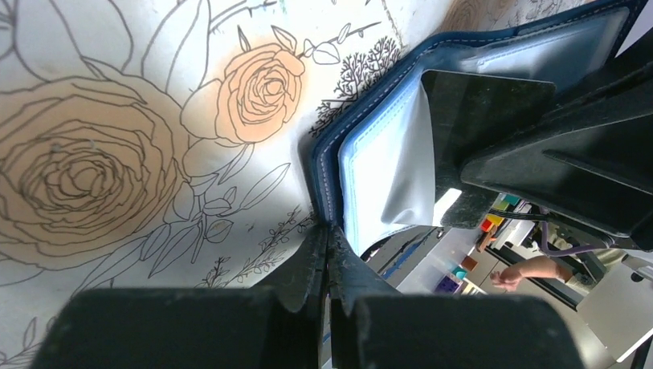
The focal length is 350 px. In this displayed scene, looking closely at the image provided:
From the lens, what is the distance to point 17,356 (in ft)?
0.24

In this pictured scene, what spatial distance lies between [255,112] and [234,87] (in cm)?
1.0

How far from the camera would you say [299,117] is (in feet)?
0.33

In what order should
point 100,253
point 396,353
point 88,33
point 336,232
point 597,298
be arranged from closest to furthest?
point 396,353
point 88,33
point 100,253
point 336,232
point 597,298

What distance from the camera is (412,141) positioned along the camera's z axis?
0.478ft

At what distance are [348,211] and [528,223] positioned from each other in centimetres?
135.9

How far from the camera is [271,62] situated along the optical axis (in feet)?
0.27

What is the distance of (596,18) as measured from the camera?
132 millimetres

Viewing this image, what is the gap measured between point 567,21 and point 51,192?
0.17 metres

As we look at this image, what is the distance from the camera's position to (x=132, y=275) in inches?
3.39

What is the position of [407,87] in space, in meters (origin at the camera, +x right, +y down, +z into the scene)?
(0.030, -0.035, 0.126)

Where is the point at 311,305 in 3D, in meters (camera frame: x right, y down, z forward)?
(-0.003, 0.024, 0.068)

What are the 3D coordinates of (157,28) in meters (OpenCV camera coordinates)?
(-0.029, -0.027, 0.060)

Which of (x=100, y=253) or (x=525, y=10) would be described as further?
(x=525, y=10)

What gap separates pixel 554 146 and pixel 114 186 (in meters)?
0.15

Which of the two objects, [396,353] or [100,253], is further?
[100,253]

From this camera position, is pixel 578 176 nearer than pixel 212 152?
No

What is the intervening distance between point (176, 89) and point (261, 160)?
34 mm

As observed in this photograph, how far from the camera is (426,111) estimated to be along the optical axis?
14.0 cm

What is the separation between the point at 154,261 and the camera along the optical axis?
0.09 metres

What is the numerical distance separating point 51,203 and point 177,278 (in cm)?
4.4

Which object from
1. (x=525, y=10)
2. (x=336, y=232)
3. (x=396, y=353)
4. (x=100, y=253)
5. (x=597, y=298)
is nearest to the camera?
(x=396, y=353)

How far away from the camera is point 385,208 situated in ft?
0.52
